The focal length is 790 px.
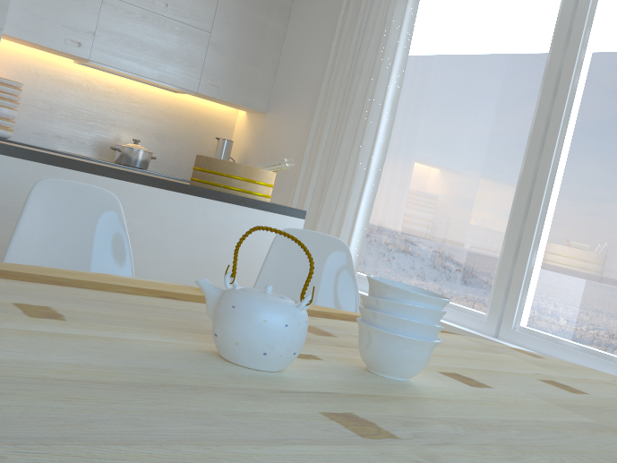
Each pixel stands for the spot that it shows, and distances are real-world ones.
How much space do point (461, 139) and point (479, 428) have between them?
134 inches

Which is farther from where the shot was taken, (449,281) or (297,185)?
(297,185)

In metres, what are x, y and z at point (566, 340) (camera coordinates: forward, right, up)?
(3.73, 1.18, -0.50)

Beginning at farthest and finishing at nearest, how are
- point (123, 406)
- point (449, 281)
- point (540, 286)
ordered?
point (449, 281) → point (540, 286) → point (123, 406)

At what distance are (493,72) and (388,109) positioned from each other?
0.66 metres

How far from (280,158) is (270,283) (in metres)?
3.07

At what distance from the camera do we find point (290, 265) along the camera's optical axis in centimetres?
258

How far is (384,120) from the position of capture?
4.69 meters

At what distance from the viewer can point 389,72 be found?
475 cm

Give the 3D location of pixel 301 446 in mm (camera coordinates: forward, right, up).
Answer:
(876, -8, -235)

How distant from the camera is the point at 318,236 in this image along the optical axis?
2.62m

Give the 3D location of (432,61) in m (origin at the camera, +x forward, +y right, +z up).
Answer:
(4.68, 0.72, 1.00)

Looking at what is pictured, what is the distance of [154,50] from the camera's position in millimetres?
5112

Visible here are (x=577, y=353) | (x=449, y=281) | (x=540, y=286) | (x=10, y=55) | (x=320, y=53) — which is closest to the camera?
(x=577, y=353)

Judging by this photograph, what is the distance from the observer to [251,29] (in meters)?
5.53

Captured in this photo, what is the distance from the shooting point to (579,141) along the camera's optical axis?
3854mm

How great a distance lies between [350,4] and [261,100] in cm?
100

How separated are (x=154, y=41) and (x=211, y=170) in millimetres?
2012

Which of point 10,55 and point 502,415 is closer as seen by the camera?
point 502,415

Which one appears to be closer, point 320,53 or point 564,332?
point 564,332

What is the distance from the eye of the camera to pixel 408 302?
1.34 meters

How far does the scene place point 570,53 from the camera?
3.93 m

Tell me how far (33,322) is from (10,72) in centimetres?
425
